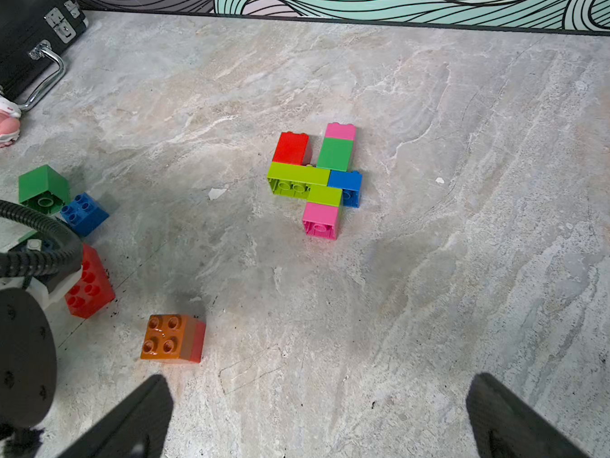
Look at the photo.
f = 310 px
[request] Check the length of the orange brick at (170, 338).
[reply] around 46 millimeters
[request] Which one's nearer, the tipped green brick at (44, 188) or the orange brick at (170, 338)?
[reply] That would be the orange brick.
